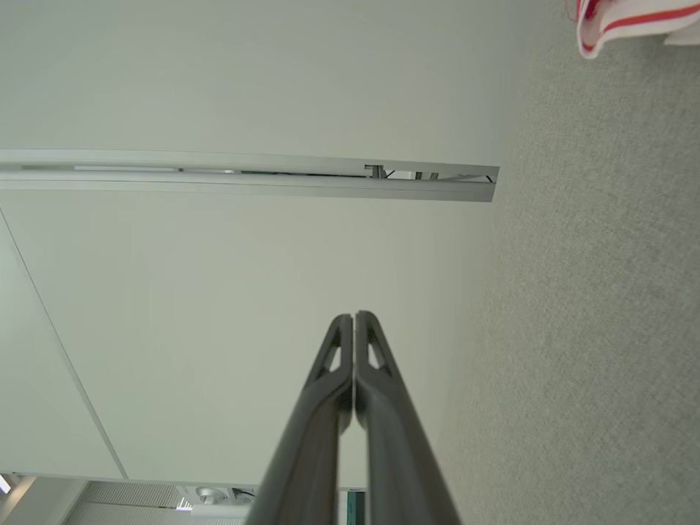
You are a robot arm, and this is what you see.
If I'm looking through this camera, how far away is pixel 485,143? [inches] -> Depth: 25.9 in.
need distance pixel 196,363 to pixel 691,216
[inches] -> They're about 36.2 in apart.
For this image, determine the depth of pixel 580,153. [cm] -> It's about 22.0 cm away.
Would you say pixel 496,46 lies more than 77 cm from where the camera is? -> nope
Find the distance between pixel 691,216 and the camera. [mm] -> Close to 142 mm.
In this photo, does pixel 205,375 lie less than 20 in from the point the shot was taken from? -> nope
